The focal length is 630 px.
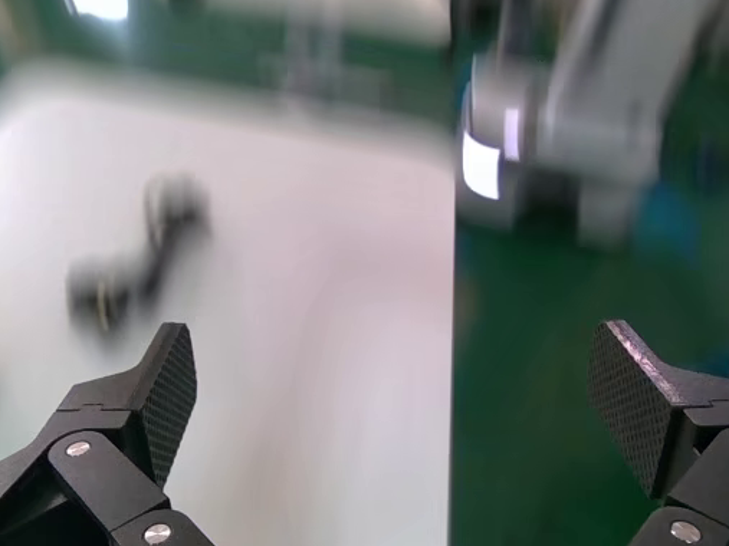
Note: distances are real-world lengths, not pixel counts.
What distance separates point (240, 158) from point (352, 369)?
246 mm

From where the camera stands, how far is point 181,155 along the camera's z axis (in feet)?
1.937

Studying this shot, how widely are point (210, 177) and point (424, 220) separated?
0.656ft

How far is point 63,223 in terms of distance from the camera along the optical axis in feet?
1.719

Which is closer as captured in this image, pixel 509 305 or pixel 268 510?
pixel 268 510

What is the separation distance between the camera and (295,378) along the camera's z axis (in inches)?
18.05

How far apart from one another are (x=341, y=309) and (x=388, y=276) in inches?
2.07

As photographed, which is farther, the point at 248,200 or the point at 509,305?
the point at 509,305

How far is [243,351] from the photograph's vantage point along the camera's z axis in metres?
0.467

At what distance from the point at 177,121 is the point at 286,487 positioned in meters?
0.385

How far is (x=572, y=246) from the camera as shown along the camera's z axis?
1611 millimetres

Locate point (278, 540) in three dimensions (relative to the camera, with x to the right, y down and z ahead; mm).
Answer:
(-55, 169, 386)

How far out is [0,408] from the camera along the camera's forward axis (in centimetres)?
41.5

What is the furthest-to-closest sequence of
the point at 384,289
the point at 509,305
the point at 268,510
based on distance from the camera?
the point at 509,305
the point at 384,289
the point at 268,510

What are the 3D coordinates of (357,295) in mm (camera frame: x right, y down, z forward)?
(-6, 18, 506)

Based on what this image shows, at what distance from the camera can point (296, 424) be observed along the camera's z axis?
0.437m

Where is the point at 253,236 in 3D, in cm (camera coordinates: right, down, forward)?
(-9.5, -3.1, 53.6)

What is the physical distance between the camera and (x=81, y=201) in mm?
541

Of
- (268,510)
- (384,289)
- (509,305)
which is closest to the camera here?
(268,510)

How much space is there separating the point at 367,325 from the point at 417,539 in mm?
165

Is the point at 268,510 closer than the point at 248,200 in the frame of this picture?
Yes

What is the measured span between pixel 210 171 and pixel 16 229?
17.2 centimetres

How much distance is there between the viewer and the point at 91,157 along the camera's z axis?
1.890ft
